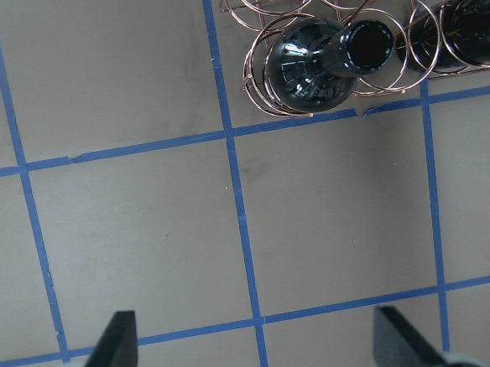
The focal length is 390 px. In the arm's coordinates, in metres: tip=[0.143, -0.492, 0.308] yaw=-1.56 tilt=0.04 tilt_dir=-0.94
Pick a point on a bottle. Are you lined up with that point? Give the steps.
Bottle: at (317, 59)
Spot straight below the gripper: (226, 203)
Error right in the picture ≈ 0.056 m
Error up in the picture ≈ 0.127 m
Picture right, in the arm's axes = (cos(yaw), sin(yaw)) = (cos(-1.56), sin(-1.56)) = (0.011, -1.000)
Picture up, in the arm's axes = (-sin(yaw), cos(yaw)) = (1.000, 0.011)
Move = error right * picture right + error up * picture up = 0.056 * (0.011, -1.000) + 0.127 * (1.000, 0.011) = (0.128, -0.055) m
New position = tip + move = (0.143, -0.492) + (0.128, -0.055) = (0.271, -0.547) m
Length of the move = sqrt(0.128^2 + (-0.055)^2) = 0.139 m
Lined up (within 0.02 m)? 0.139 >= 0.02, so no
